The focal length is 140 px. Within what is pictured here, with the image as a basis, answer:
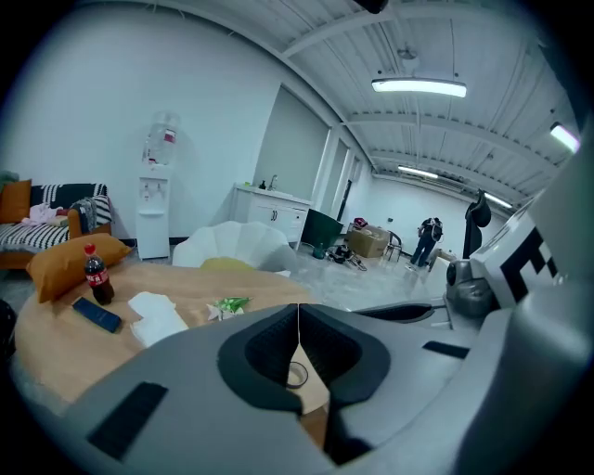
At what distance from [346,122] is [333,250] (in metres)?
2.634

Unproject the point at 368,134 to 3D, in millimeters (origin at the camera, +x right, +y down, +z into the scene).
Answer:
(1738, -2521, 2732)

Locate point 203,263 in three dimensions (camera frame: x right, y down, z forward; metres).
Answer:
(-0.652, 0.185, 0.864)

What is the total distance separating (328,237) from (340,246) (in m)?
0.284

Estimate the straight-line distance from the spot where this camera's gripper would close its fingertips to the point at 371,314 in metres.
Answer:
0.088

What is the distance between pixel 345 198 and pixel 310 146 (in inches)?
85.82

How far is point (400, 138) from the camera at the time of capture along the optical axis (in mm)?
2365

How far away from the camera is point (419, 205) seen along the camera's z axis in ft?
11.439

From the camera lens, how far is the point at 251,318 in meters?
0.076

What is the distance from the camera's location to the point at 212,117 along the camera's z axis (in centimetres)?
106.7

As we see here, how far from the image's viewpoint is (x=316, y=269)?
170.7 cm

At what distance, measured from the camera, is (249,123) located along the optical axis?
1372mm

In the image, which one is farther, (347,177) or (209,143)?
(347,177)

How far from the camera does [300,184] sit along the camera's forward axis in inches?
97.79

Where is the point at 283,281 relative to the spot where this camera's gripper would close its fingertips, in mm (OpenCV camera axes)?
(-63, 122, 429)

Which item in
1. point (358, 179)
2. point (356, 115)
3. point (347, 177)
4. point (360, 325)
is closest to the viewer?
point (360, 325)

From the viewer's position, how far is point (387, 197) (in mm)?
4082

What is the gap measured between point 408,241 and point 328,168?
3501mm

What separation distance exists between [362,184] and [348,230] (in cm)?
162.5

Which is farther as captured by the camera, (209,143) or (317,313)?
(209,143)

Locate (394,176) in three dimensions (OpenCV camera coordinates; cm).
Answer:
(321.3, -200.9, 386.6)

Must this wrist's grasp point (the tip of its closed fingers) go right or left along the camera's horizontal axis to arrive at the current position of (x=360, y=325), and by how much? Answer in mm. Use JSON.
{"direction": "right", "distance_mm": 27}

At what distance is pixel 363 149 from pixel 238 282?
436.5 cm

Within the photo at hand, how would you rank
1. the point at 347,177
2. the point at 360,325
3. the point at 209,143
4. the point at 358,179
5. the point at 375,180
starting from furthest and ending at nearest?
1. the point at 375,180
2. the point at 358,179
3. the point at 347,177
4. the point at 209,143
5. the point at 360,325

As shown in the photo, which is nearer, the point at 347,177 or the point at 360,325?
the point at 360,325

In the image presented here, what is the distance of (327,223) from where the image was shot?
87.93 inches

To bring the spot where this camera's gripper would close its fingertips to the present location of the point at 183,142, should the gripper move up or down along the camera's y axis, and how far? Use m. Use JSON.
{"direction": "up", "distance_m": 0.995}
